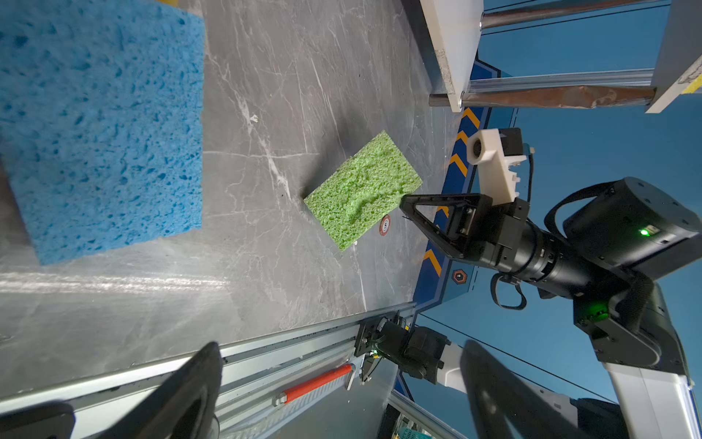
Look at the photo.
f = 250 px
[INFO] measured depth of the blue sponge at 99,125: 4.4 inches
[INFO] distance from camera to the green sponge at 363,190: 10.8 inches
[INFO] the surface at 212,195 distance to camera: 7.8 inches
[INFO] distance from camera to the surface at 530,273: 9.9 inches
